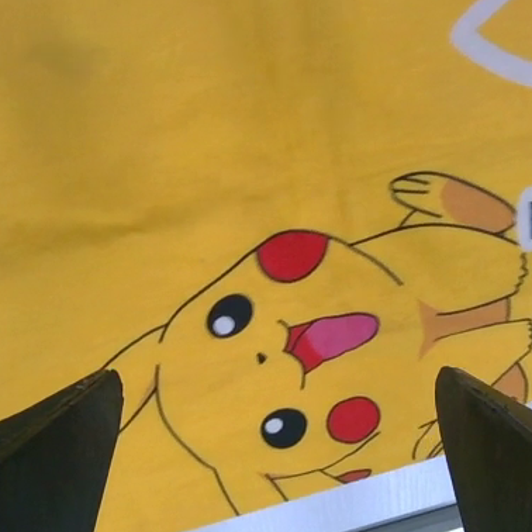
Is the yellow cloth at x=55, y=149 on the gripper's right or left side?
Left.
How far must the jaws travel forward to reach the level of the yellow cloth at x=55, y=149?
~130mm.
